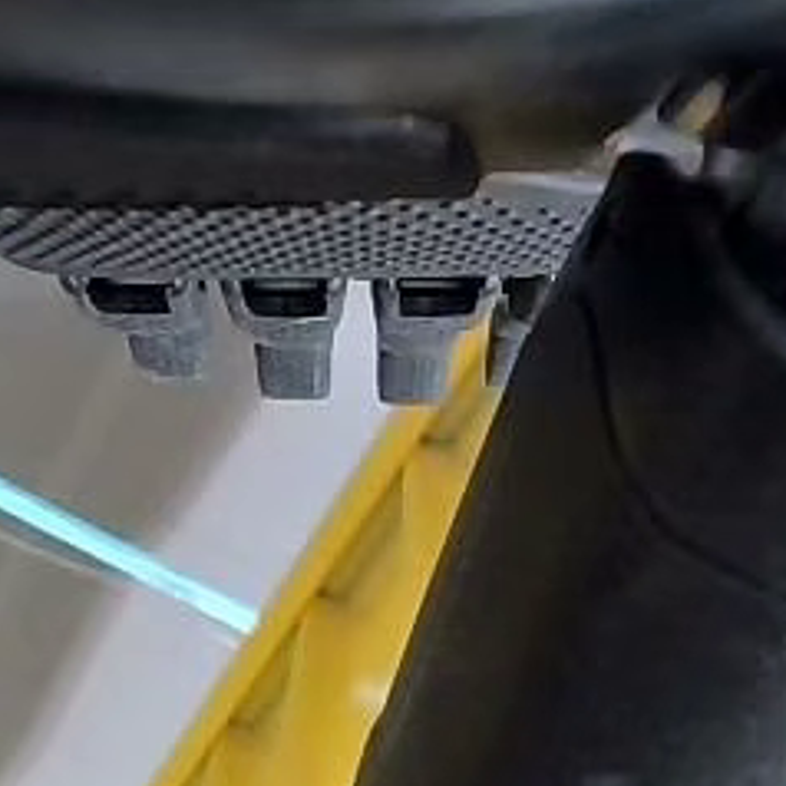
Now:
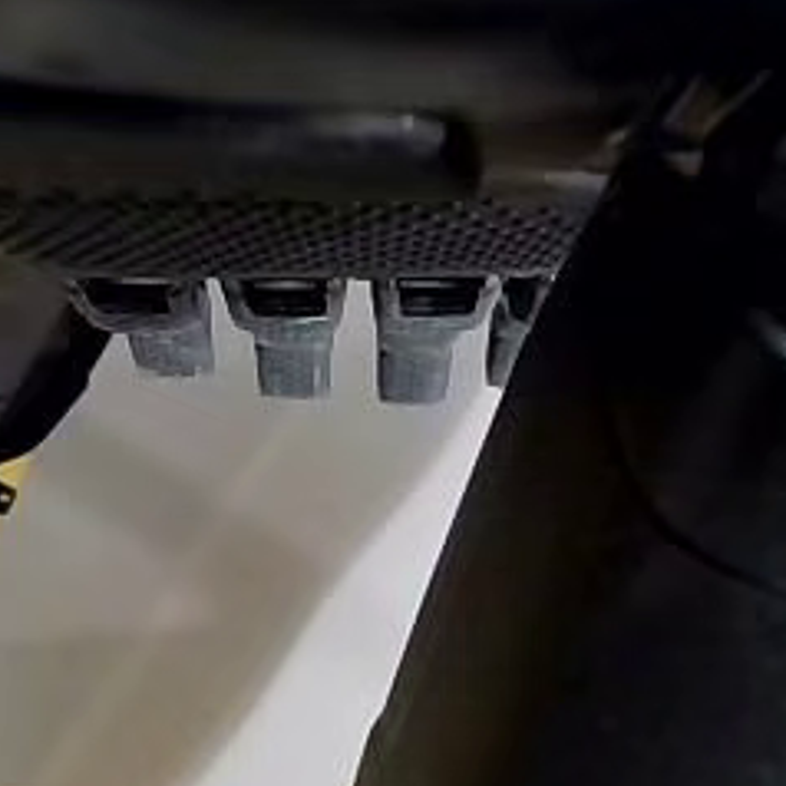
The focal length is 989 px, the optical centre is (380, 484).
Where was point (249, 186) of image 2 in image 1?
on the gripper
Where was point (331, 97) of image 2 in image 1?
on the gripper
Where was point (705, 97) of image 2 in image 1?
on the gripper
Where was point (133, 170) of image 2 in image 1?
on the gripper
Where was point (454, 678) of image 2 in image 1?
on the gripper
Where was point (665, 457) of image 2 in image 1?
on the gripper
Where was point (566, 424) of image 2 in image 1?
on the gripper
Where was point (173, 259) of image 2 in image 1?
on the gripper
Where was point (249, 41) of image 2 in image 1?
on the gripper
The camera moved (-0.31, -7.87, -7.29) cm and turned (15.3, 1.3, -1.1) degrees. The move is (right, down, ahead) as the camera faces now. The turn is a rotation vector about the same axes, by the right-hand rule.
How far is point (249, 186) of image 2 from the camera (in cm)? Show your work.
Same point in image 1: it moves with the camera, so can't triangulate
Depth ≈ 6.8 cm
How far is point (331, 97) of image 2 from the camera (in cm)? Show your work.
Same point in image 1: it moves with the camera, so can't triangulate
Depth ≈ 5.7 cm
